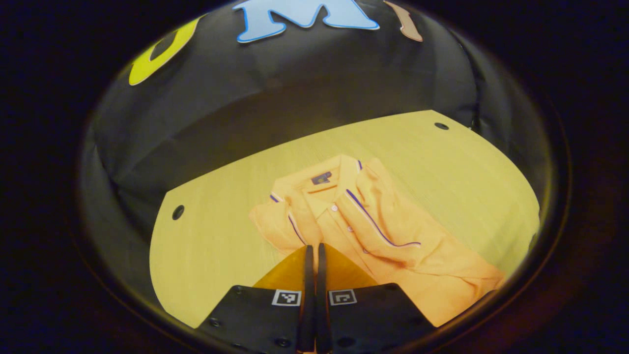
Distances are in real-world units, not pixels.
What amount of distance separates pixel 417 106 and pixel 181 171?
0.93 metres

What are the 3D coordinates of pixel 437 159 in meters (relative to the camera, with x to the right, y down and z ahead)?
(0.285, -0.059, 0.280)

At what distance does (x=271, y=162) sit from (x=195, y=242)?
0.28 metres

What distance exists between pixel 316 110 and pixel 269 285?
18.24 inches

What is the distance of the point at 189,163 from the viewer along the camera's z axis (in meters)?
0.40

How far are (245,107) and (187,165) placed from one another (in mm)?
298

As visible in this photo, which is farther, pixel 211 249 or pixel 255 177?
pixel 255 177

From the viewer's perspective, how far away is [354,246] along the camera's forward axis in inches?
6.50

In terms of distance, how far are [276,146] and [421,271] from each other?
47.1cm

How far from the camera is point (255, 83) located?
12.33 inches

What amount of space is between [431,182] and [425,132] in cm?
27.7

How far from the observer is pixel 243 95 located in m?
0.33

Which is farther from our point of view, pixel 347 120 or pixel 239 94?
pixel 347 120

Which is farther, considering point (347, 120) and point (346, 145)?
point (347, 120)

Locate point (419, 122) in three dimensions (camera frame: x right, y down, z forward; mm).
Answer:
(382, -246, 442)

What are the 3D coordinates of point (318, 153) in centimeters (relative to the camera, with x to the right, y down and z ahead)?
(0.9, -7.6, 37.3)

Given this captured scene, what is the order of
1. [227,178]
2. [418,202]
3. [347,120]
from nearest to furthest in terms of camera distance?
[418,202]
[227,178]
[347,120]

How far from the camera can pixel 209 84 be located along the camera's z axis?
0.27m

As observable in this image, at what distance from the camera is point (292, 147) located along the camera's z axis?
0.42 metres

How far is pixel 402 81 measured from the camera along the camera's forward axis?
1.220 ft

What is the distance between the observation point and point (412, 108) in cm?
47.6

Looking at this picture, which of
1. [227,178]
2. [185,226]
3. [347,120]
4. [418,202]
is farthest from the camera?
[347,120]

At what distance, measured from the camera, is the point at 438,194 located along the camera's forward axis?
21.1cm
